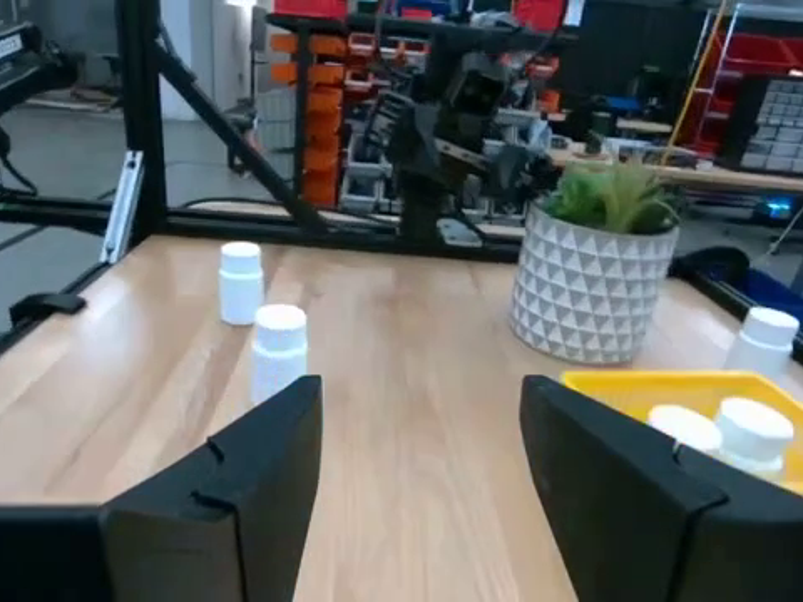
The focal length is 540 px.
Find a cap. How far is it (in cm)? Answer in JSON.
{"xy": [772, 326], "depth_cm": 45.3}
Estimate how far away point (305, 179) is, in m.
2.59
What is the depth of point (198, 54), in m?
4.44
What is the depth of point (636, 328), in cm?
49.1
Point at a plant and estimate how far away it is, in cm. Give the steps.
Position in the image: (611, 199)
Edges: (610, 166), (610, 231)
Apparent span = 231 − 166 = 65 px
Physical span ≈ 5.7 cm
Depth = focal length × physical span ÷ apparent span = 540 × 5.7 ÷ 65 = 47.4 cm
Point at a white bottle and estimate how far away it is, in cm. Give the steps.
Position in the image: (240, 253)
Edges: (241, 243), (241, 325)
Apparent span = 325 − 243 = 82 px
Physical span ≈ 7.7 cm
Depth = focal length × physical span ÷ apparent span = 540 × 7.7 ÷ 82 = 50.7 cm
